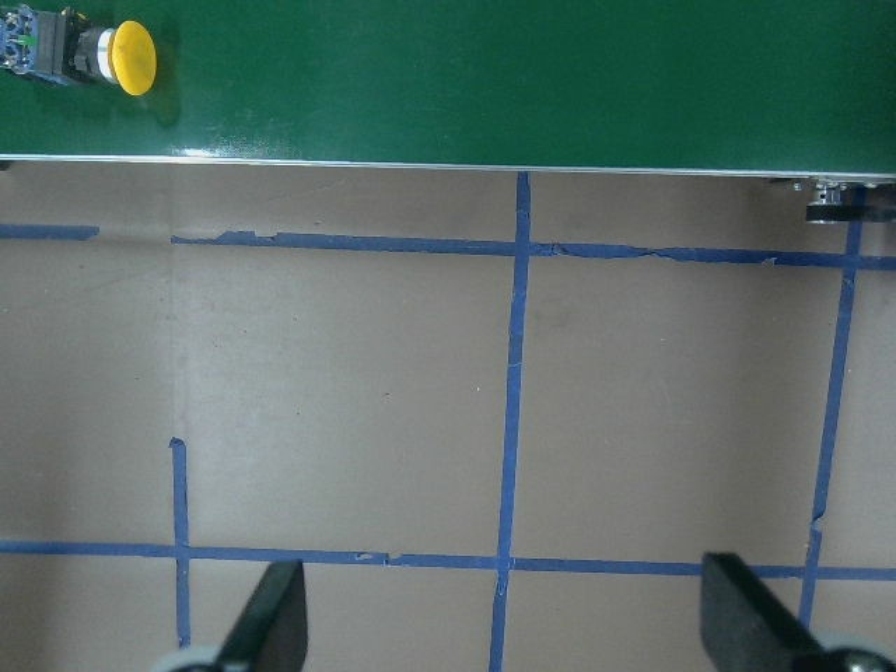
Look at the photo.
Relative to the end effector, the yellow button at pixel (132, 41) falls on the left.
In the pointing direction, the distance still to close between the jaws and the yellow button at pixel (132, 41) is 22.5 centimetres.
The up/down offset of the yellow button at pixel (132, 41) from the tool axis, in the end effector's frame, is 19.9 centimetres up.
